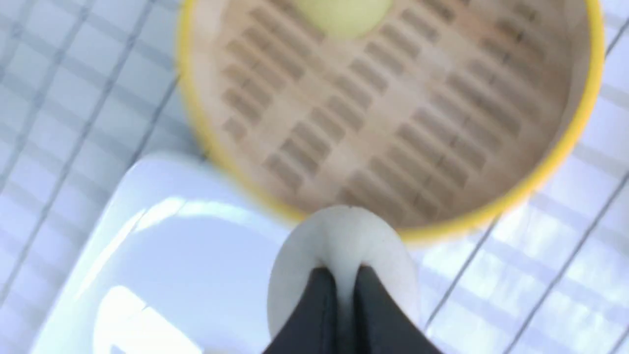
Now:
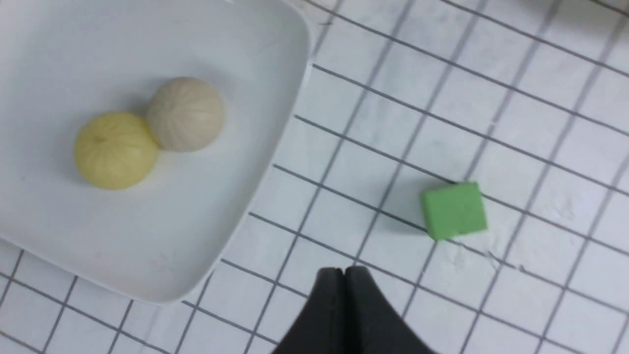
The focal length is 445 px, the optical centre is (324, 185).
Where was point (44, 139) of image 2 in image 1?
out of view
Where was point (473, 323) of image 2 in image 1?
out of view
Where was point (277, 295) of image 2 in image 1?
out of view
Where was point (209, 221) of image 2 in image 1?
out of view
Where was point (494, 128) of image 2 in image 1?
out of view
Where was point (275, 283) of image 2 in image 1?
out of view
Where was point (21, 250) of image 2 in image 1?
out of view
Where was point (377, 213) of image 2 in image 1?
out of view
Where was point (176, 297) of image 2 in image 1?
out of view
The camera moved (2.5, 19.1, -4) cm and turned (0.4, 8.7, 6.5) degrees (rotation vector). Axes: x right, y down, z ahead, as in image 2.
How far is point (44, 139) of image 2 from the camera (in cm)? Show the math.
In image 1: out of view, so can't triangulate
Depth by eye ≈ 33.7 cm
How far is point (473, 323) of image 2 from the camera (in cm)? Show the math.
In image 1: out of view, so can't triangulate
Depth by eye ≈ 31.5 cm
